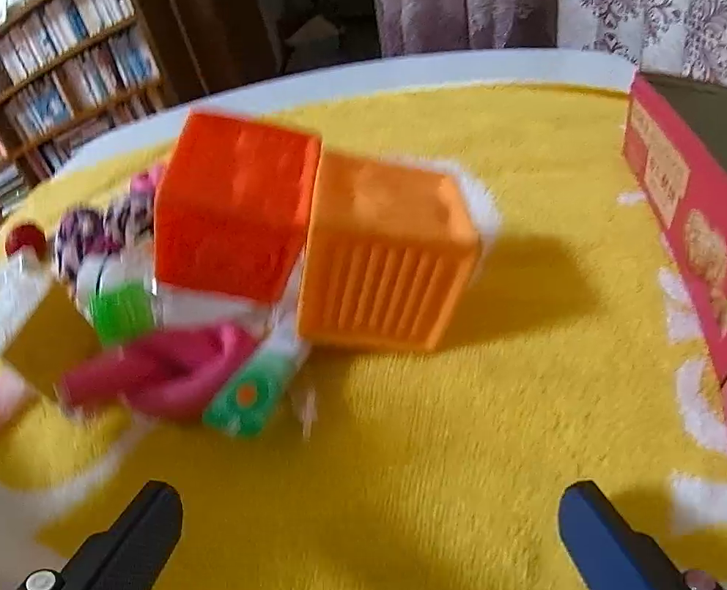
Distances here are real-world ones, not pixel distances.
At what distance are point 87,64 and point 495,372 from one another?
5.610 ft

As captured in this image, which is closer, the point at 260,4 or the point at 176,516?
the point at 176,516

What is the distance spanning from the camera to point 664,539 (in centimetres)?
9.8

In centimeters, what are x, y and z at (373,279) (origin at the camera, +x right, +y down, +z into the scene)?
(0.3, -0.5, 14.2)

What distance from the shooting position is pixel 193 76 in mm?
1422

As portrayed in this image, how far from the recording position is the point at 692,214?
0.16m

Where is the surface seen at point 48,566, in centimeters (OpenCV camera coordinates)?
(-13.0, 10.4, 12.4)

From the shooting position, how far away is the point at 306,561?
118mm

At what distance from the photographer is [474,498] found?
0.404 ft

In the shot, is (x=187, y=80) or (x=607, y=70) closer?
(x=607, y=70)

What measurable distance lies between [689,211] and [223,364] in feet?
0.68

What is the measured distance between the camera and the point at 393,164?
17.0 cm

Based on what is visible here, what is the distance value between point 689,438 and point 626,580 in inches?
3.27

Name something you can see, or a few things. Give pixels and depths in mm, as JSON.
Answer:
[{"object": "orange cubes", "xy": [318, 229], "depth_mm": 130}]

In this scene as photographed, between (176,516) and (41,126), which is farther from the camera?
(41,126)

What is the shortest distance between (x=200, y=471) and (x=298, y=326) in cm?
6.5

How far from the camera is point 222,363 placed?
0.535ft

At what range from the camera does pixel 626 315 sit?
163 millimetres
